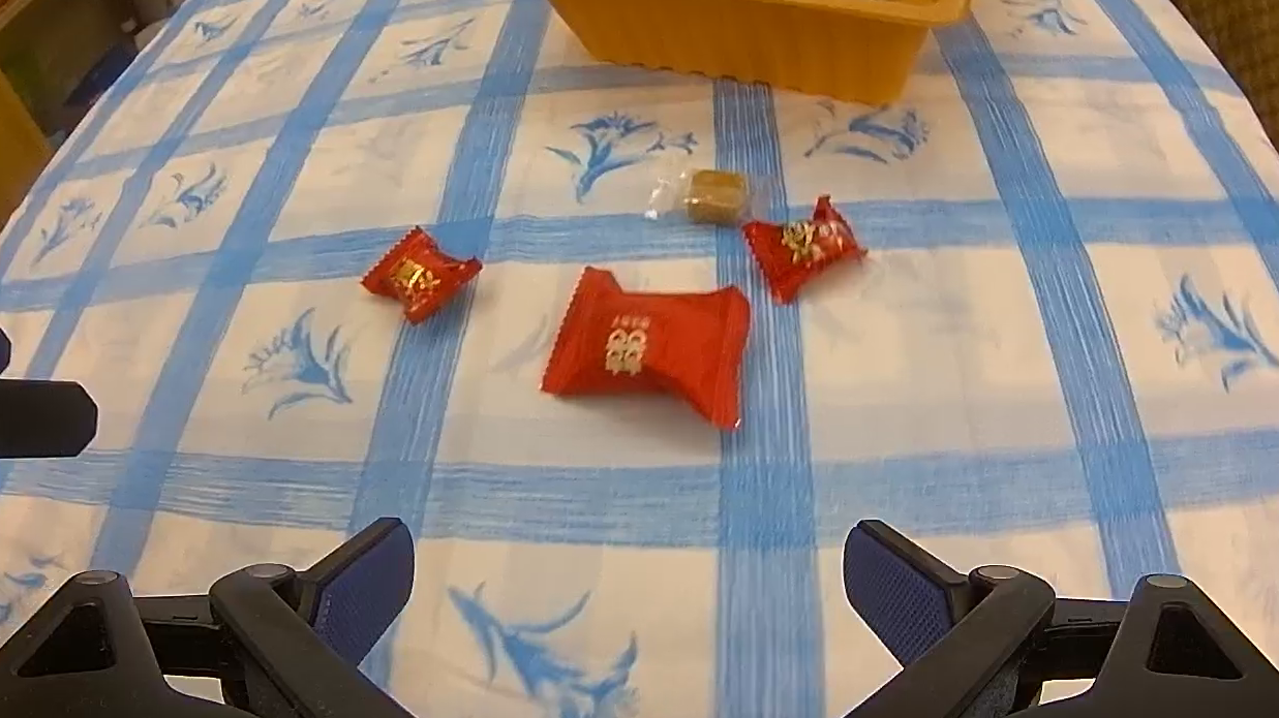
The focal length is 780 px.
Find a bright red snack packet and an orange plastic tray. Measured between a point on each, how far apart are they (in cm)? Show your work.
Bright red snack packet: at (793, 252), depth ≈ 26.5 cm
Orange plastic tray: at (845, 42), depth ≈ 29.5 cm
Difference across the image ≈ 9.8 cm
Depth difference = 29.5 − 26.5 = 3.0 cm
Total distance = √(difference across the image² + depth difference²) = √(9.8² + 3.0²) = 10.2 cm
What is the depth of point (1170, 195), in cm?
27.1
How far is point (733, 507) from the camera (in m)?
0.226
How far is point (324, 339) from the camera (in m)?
0.293
